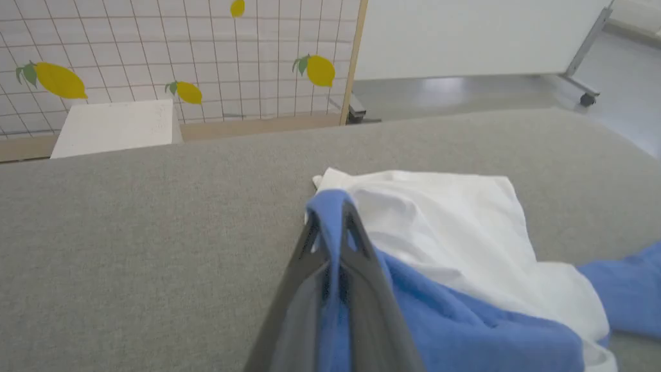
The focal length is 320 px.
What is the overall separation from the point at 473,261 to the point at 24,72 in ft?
2.86

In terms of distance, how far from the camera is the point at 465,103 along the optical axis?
1237 millimetres

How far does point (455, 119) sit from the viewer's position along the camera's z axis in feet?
1.45

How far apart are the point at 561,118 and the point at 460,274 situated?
1.405 ft

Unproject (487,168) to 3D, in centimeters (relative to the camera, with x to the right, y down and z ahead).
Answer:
(17.5, -2.0, 35.3)

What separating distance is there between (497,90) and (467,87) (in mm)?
139

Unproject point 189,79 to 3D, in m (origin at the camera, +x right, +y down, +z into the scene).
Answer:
(-0.335, -0.253, 0.731)

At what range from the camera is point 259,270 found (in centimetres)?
22.1

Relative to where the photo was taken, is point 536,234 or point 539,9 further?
point 539,9

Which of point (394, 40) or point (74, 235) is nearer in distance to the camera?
point (74, 235)

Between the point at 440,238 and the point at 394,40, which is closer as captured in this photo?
the point at 440,238

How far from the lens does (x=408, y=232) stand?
242 mm

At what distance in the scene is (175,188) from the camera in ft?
0.89

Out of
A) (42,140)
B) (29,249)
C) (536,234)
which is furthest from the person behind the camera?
(42,140)

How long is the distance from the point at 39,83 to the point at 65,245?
25.43 inches

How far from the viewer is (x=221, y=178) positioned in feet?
0.94

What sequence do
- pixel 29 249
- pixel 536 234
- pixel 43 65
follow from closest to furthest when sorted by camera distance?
1. pixel 29 249
2. pixel 536 234
3. pixel 43 65

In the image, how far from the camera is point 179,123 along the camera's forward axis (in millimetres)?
796

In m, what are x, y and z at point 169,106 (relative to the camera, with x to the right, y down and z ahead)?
(-0.383, -0.191, 0.730)

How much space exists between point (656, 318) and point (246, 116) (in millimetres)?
839

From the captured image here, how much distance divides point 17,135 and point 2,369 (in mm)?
790

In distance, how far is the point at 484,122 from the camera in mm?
445

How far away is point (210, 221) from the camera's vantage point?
0.25 meters
